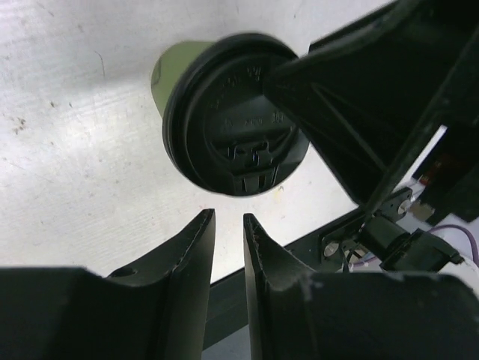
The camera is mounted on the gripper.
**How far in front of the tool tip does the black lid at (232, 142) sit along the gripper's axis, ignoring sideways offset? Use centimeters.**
Estimated 3.4cm.

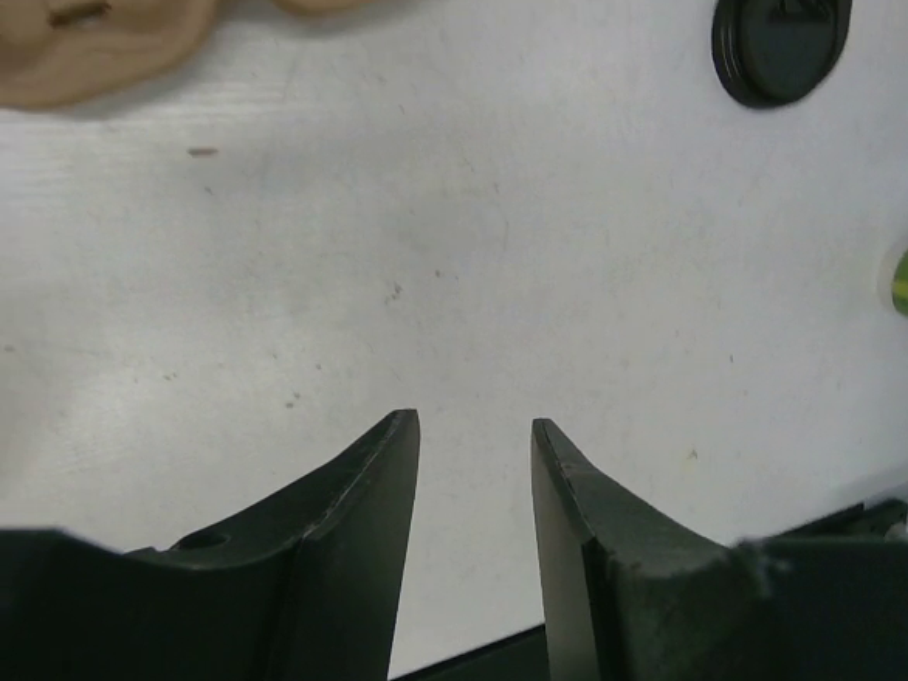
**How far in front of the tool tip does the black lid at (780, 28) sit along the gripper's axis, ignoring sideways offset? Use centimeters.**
Estimated 29.5cm.

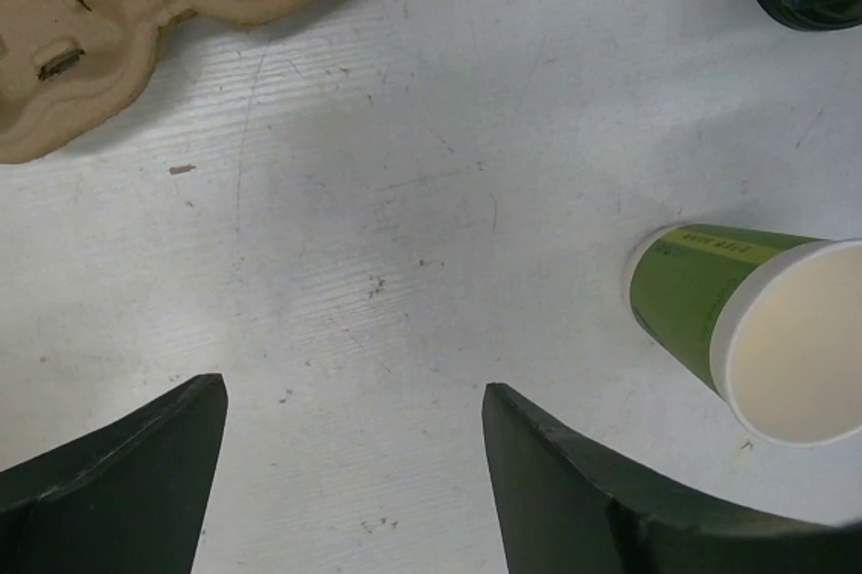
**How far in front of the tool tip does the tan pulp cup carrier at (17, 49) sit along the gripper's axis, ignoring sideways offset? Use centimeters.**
Estimated 16.0cm.

